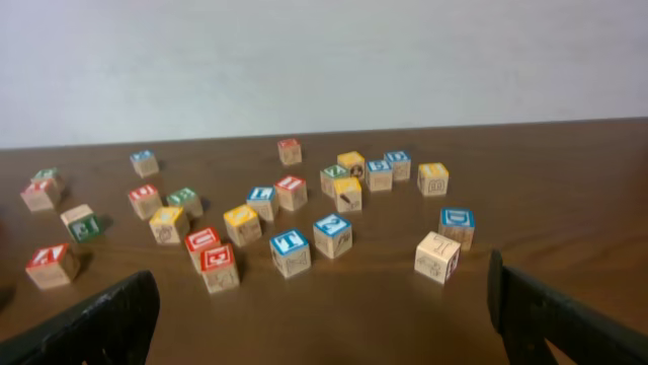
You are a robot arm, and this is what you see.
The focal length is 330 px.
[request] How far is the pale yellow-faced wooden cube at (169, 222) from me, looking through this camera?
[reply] 14.4 inches
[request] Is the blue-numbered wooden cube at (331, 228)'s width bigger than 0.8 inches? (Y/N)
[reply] Y
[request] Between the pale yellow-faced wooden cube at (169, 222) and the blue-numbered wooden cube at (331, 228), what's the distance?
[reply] 7.2 inches
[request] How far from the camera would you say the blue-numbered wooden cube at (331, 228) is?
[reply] 13.2 inches
